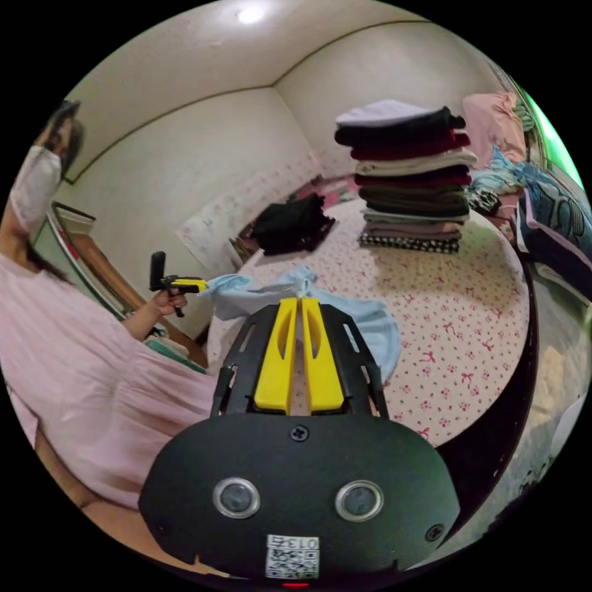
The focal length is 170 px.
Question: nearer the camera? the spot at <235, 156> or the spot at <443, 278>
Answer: the spot at <443, 278>

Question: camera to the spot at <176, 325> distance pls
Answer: about 193 cm

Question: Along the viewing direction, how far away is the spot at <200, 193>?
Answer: about 173 cm

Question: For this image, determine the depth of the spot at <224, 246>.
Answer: about 206 cm

